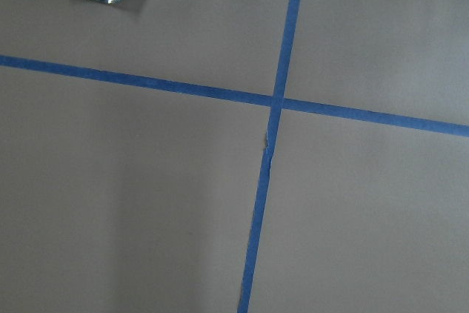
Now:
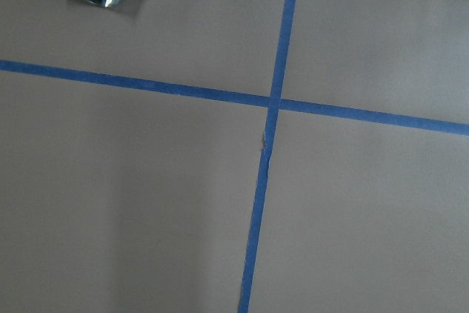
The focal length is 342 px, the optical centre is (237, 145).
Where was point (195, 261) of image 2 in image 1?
[195, 260]
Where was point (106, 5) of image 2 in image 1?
[109, 1]
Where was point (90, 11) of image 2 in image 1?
[92, 7]
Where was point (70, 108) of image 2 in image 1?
[71, 105]
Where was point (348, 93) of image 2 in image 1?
[352, 94]
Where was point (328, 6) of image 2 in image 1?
[333, 5]
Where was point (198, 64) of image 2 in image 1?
[201, 62]
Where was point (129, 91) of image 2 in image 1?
[131, 89]
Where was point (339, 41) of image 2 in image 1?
[343, 40]
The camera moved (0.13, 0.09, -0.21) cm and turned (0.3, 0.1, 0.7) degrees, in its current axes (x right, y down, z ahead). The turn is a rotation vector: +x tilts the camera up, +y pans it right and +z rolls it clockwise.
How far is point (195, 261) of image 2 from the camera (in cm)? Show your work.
Match in image 1: (195, 260)
Lens distortion: small
With the camera's turn undone = (195, 260) rotated by (-0.3, -0.1, -0.7) degrees = (196, 263)
Disparity in y = 263 - 261 = 2 px, too small to triangulate
Depth by eye ≈ 34.0 cm
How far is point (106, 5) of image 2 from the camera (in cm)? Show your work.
Match in image 1: (109, 1)
Lens distortion: small
With the camera's turn undone = (109, 1) rotated by (-0.3, -0.1, -0.7) degrees = (107, 5)
Disparity in x = 107 - 106 = 1 px, too small to triangulate
Depth by eye ≈ 32.1 cm
